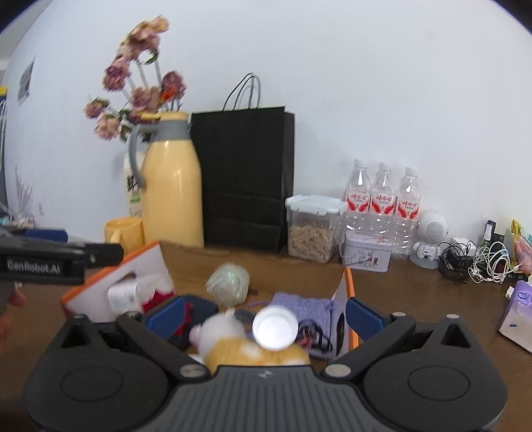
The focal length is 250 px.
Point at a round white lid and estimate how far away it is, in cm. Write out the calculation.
Position in the image: (276, 326)
Opposite edges: (252, 328), (298, 328)
Size in pixels = 298 - 252 = 46 px
Actual size ≈ 4.1 cm
Distance = focal length × actual size / size in pixels = 250 × 4.1 / 46 = 22.3 cm
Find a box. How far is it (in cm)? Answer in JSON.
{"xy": [362, 252], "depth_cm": 48.2}
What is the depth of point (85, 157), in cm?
82.9
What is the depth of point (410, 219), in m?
0.500
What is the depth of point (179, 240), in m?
0.491
